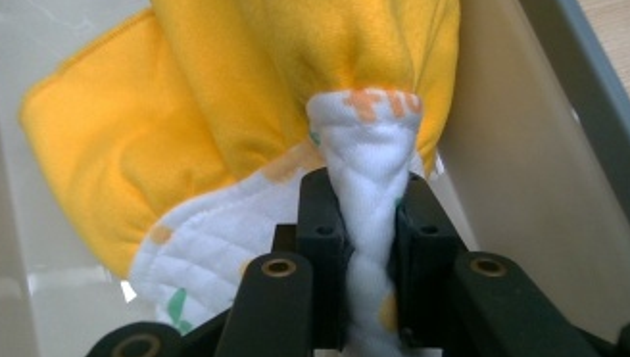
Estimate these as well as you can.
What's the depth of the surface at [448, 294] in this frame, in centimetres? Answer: 7 centimetres.
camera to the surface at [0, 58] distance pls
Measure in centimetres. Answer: 18 centimetres.
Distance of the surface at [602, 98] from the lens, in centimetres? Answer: 9 centimetres.
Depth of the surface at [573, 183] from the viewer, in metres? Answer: 0.11 metres.
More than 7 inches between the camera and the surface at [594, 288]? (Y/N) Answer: N.
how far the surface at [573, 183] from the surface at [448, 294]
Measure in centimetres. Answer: 6 centimetres.
